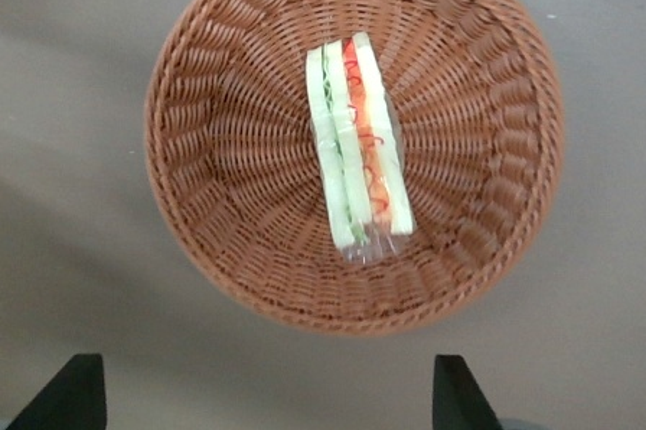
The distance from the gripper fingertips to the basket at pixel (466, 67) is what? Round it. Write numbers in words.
thirty-one centimetres
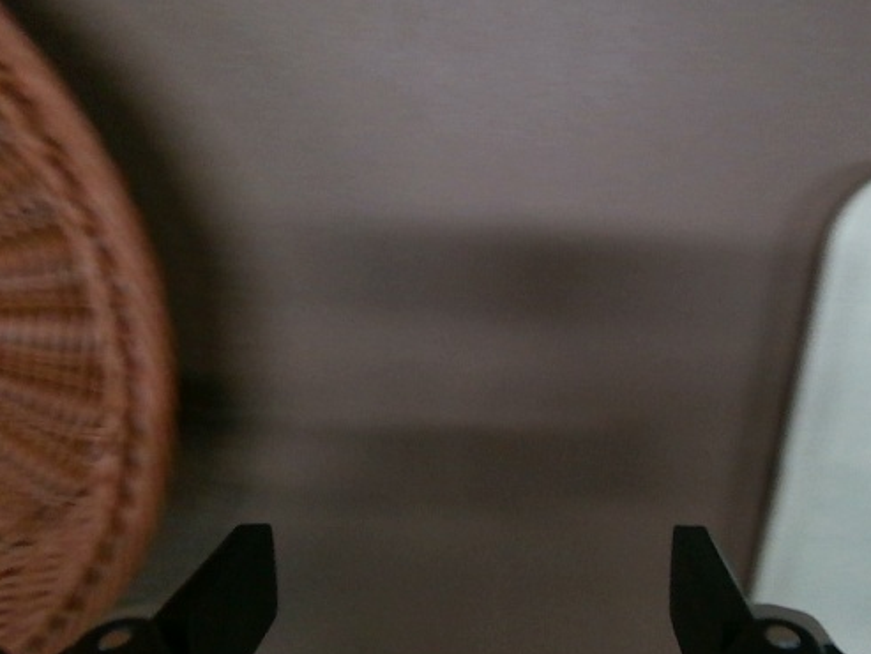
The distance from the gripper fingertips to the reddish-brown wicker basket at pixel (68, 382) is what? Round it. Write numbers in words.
nineteen centimetres
